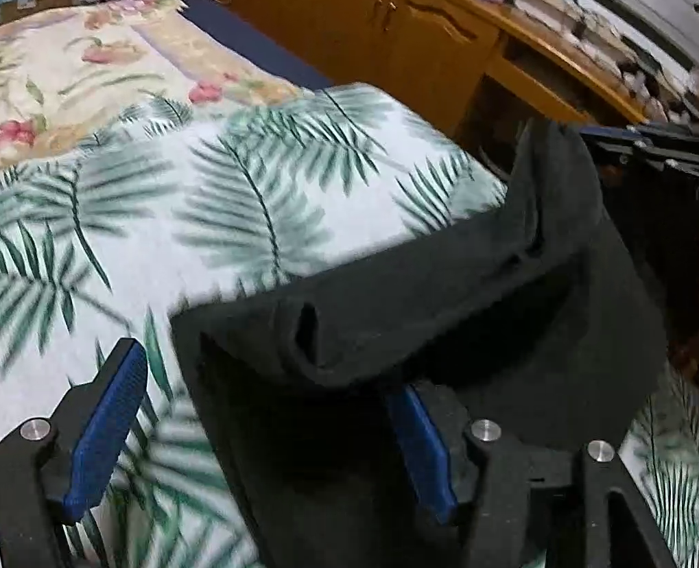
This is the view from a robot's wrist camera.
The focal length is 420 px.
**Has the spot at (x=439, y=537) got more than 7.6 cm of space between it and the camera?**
Yep

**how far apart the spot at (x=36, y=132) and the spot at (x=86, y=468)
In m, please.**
0.712

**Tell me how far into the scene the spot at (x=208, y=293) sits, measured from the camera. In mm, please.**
174

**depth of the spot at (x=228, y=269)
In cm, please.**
18.4

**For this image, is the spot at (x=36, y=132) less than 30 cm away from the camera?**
Nope

